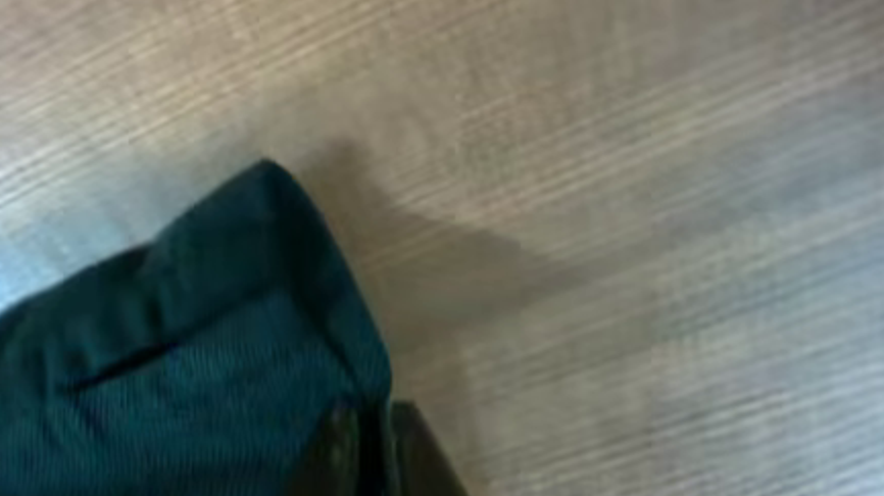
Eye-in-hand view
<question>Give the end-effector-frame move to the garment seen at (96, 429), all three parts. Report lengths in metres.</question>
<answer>Estimate: 0.056 m left, 0.025 m down and 0.025 m forward.</answer>
